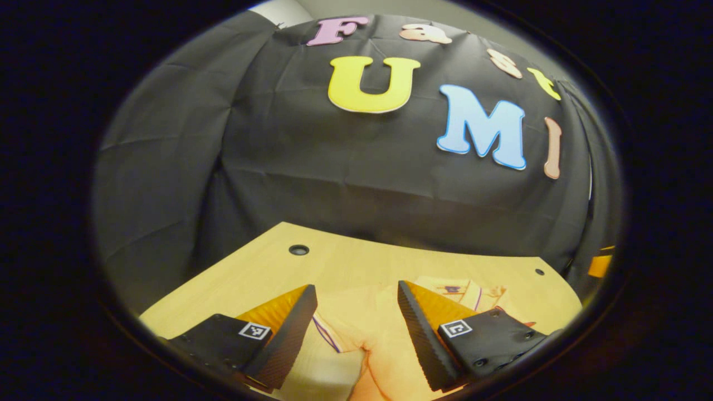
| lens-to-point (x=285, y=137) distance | 62 cm |
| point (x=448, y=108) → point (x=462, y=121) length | 7 cm |
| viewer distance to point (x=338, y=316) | 25 cm |
